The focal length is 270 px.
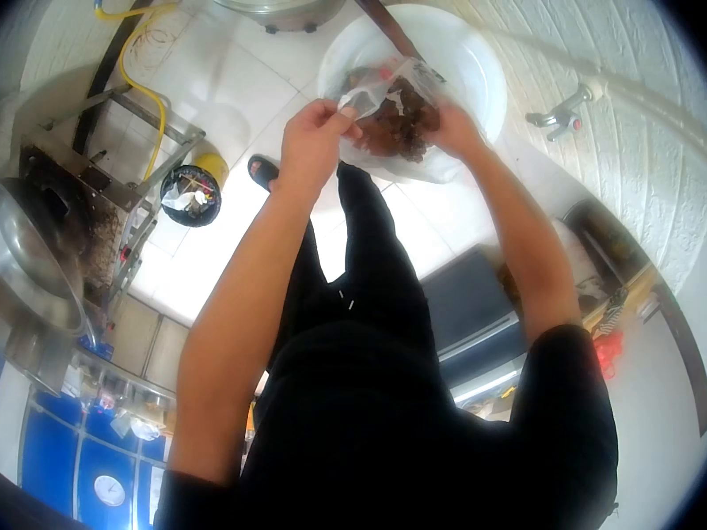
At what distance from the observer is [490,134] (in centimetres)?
62.4

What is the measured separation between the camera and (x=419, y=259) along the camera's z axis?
1740mm

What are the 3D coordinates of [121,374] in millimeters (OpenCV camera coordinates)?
(-1870, 890, 1447)

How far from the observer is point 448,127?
43.2 centimetres

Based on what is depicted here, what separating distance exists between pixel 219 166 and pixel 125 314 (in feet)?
5.341

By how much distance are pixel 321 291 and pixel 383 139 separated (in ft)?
1.159

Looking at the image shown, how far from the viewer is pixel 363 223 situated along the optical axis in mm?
754

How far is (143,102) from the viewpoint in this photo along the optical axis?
0.747m

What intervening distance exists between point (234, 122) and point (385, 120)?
0.833 meters

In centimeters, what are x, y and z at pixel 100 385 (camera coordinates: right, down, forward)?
(-226.0, 108.6, 143.9)

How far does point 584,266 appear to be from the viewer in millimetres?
1521

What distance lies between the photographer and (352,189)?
832 mm

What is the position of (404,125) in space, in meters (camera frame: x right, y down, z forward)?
(0.114, -0.302, 0.525)

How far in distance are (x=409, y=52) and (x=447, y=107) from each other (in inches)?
7.50

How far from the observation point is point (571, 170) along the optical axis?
0.551 meters

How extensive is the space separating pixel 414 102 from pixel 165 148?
1249 millimetres

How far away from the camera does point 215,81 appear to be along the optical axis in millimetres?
840
